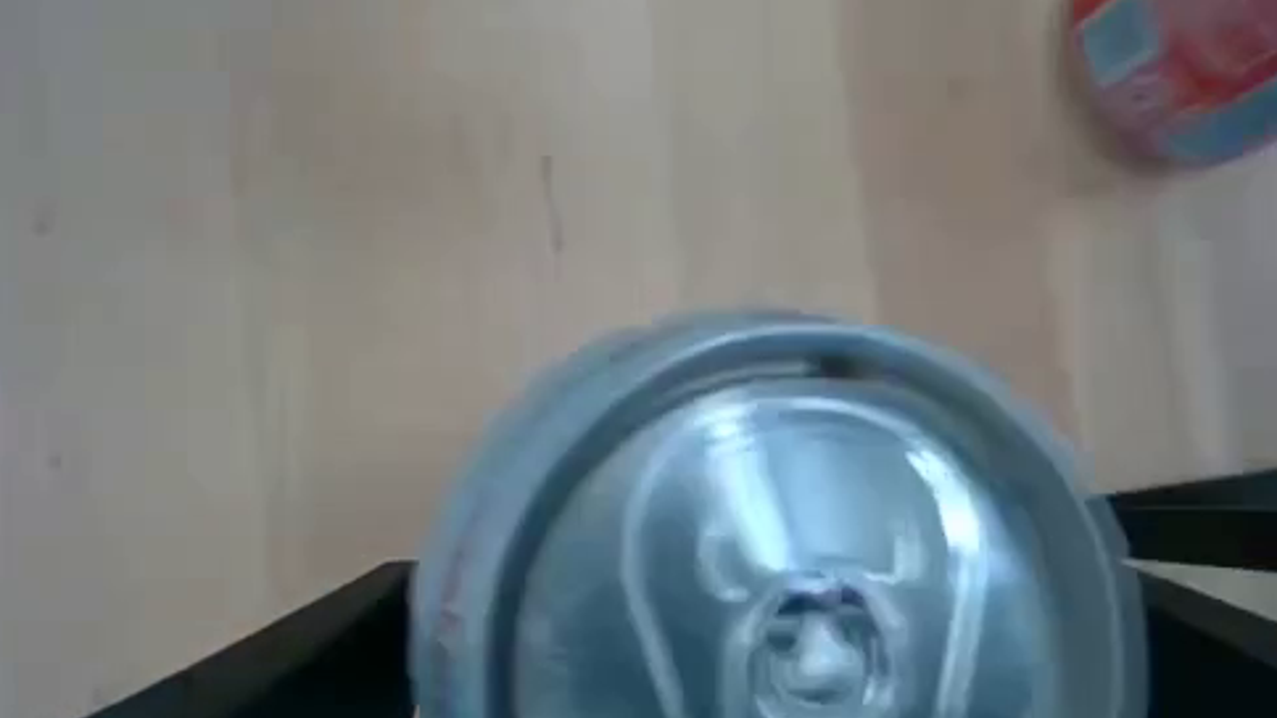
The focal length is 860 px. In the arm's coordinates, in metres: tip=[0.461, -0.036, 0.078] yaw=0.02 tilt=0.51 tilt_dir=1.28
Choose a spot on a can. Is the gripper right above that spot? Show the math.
Can: at (777, 658)
Going straight down, the gripper lands at: (731, 609)
Offset right in the picture ≈ -0.003 m
Offset up in the picture ≈ -0.003 m
Picture right, in the arm's axes = (cos(yaw), sin(yaw)) = (cos(0.02), sin(0.02)) = (1.000, 0.020)
Picture up, in the arm's axes = (-sin(yaw), cos(yaw)) = (-0.020, 1.000)
Move = offset right × picture right + offset up × picture up = -0.003 × (1.000, 0.020) + (-0.003) × (-0.020, 1.000) = (-0.003, -0.003) m
Goal = tip + move = (0.461, -0.036) + (-0.003, -0.003) = (0.458, -0.039) m
Distance to move = √((-0.003)² + (-0.003)²) = 0.004 m
Lined up (within 0.02 m)? 0.004 < 0.02, so yes
